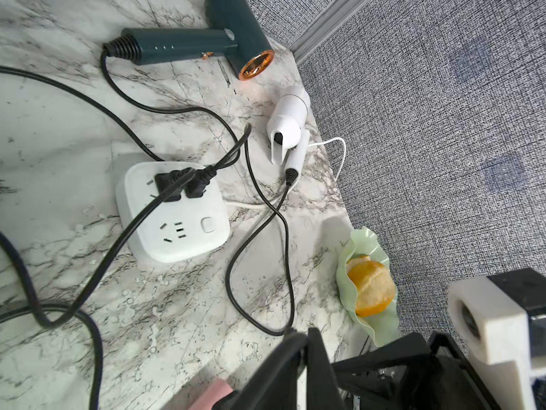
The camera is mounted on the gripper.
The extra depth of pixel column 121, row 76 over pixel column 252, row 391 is 0.210 metres.
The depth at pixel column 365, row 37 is 0.552 metres.
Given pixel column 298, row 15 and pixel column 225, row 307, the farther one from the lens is pixel column 298, row 15.
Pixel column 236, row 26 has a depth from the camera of 0.364 metres.
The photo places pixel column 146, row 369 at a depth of 0.209 metres.
